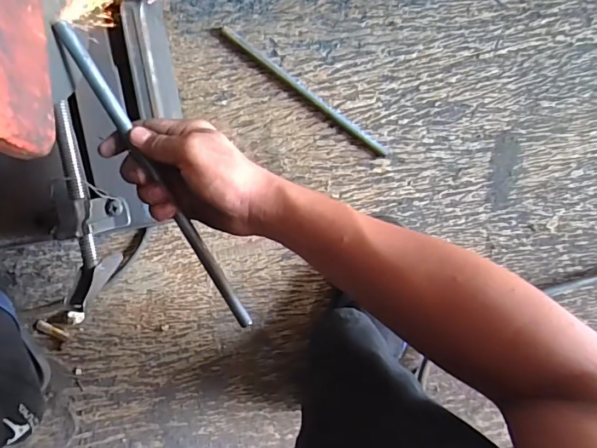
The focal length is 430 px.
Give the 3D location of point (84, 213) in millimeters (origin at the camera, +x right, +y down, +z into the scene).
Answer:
(-203, -10, 405)

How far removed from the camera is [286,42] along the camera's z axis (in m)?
0.53

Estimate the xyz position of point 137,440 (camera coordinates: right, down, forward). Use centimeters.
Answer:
(-21.0, 28.3, 55.7)

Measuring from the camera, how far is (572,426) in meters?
0.20

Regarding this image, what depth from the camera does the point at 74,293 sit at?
39.5cm

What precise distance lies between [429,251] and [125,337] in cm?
42.8

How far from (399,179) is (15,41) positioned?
1.447 feet

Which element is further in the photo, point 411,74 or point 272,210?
point 411,74

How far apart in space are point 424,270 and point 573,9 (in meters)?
0.50

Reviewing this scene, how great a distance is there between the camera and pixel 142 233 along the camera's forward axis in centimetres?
52.7

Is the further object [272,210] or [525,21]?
[525,21]

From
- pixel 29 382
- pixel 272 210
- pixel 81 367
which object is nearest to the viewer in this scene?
pixel 272 210

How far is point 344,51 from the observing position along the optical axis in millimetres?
532

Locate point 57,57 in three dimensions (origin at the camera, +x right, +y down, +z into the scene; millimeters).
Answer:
(-172, -119, 305)

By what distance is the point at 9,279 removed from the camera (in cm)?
51.9

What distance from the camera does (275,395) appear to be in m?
0.56

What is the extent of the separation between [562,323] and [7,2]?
0.33 meters

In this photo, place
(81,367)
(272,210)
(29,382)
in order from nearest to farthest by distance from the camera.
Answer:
1. (272,210)
2. (29,382)
3. (81,367)

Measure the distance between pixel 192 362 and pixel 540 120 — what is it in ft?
1.81

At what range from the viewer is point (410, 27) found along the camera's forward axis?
53.6 cm

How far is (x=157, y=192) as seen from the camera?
1.063 feet

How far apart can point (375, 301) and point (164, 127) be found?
20.4cm
